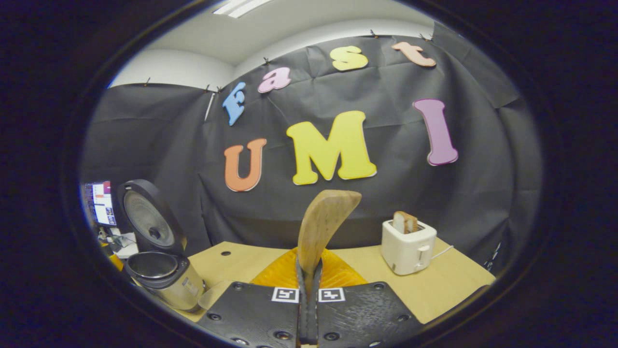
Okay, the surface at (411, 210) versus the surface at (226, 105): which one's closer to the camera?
the surface at (411, 210)
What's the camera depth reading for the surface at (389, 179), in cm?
~53.9 cm
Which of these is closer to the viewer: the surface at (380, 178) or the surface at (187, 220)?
the surface at (380, 178)
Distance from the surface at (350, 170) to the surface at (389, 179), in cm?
~15.7 cm
